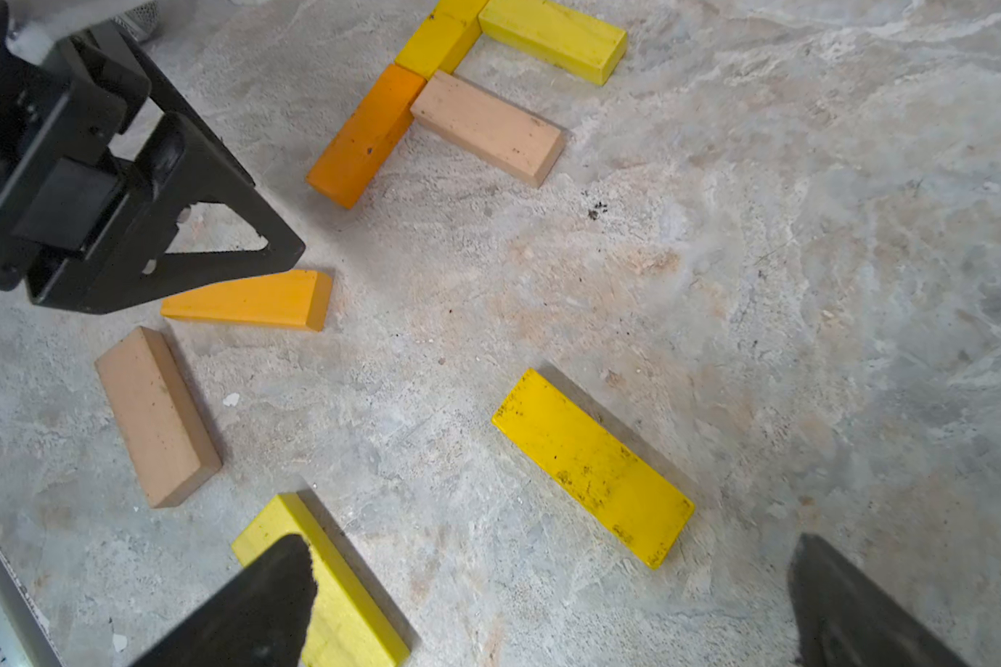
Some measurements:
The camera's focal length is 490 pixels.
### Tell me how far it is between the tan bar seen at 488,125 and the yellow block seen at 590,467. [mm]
181

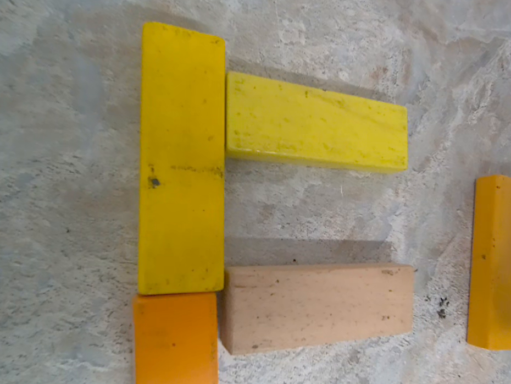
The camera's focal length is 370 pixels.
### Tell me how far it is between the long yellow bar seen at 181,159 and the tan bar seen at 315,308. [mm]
74

